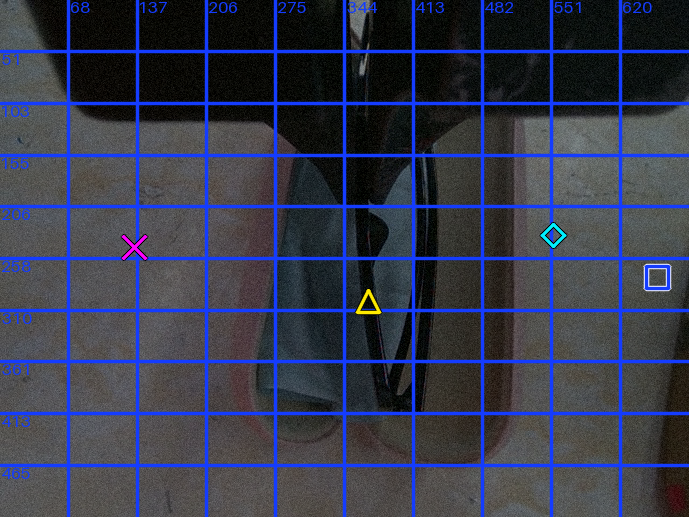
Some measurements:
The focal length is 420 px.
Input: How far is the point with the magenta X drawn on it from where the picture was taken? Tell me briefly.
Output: I'd say 17.0 centimetres.
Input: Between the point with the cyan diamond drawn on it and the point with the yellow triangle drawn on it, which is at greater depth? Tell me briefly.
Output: Farther: the point with the cyan diamond drawn on it
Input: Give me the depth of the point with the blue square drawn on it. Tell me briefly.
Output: The point with the blue square drawn on it sits about 20.7 centimetres away.
